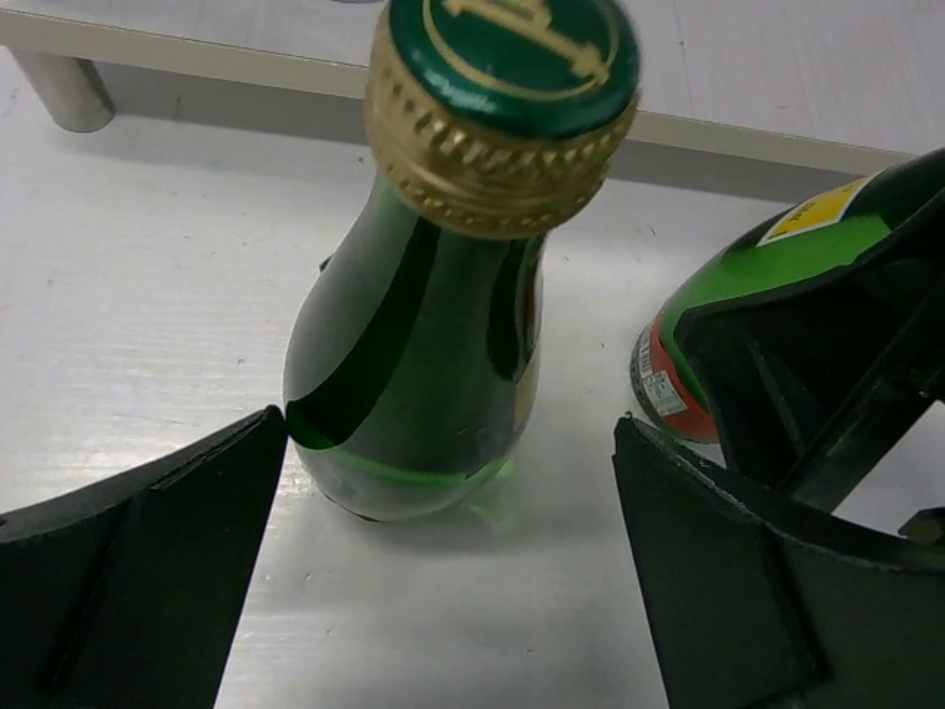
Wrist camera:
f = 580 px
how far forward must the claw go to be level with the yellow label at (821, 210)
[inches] 2.1 in
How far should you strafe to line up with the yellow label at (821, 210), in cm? 10.4 cm to the right
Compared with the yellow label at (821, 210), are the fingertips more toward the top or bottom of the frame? bottom
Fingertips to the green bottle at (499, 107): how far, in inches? 3.8 in
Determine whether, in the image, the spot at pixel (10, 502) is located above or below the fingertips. below
